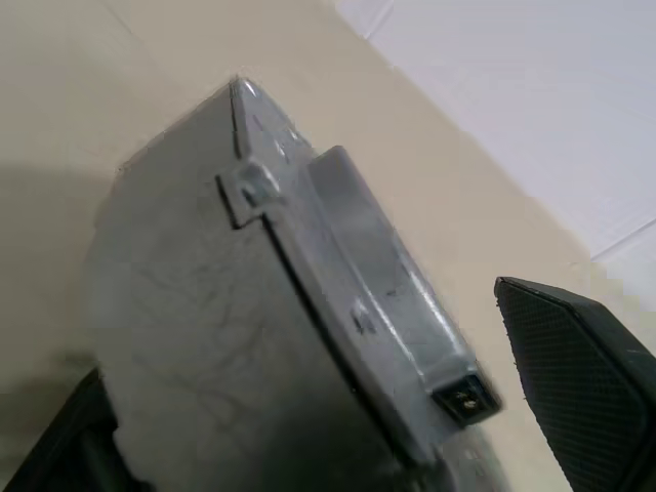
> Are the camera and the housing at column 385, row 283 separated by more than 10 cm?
no
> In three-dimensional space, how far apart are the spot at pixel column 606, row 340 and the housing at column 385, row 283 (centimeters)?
3.8 cm
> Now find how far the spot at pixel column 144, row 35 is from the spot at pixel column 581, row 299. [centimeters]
19.6 cm
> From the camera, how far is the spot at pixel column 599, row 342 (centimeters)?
6.6 cm
